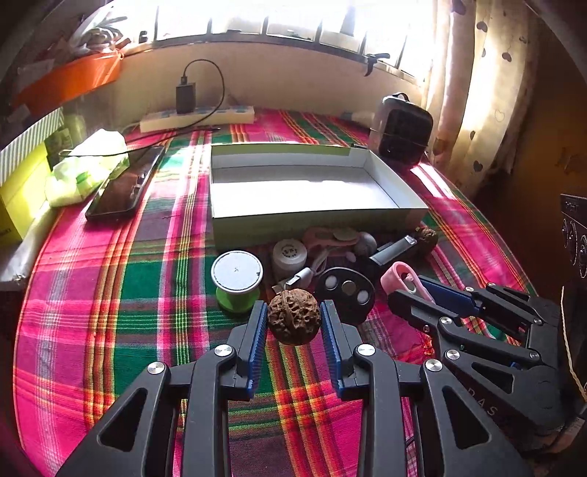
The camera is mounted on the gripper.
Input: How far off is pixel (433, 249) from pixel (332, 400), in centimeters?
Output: 19.8
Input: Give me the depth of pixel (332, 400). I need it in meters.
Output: 0.122
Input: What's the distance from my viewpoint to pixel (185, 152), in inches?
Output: 11.9
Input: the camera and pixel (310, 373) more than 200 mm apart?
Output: No
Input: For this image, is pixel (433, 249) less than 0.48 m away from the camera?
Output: Yes
